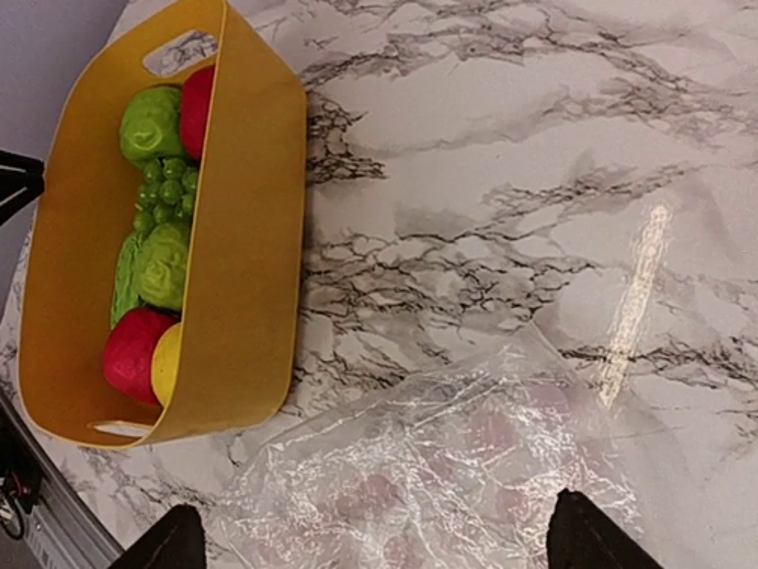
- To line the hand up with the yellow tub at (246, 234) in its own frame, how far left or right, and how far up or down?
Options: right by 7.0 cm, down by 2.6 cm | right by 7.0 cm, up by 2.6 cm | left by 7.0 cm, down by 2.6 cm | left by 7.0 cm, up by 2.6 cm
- left by 7.0 cm, down by 2.6 cm
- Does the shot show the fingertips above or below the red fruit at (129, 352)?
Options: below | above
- below
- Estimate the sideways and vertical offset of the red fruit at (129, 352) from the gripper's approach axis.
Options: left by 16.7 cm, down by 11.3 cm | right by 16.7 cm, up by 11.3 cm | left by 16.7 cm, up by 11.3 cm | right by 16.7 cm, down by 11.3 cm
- left by 16.7 cm, down by 11.3 cm
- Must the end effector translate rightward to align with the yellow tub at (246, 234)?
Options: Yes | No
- No
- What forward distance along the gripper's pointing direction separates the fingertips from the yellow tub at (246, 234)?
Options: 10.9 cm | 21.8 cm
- 21.8 cm
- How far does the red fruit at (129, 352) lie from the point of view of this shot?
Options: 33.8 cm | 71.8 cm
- 33.8 cm
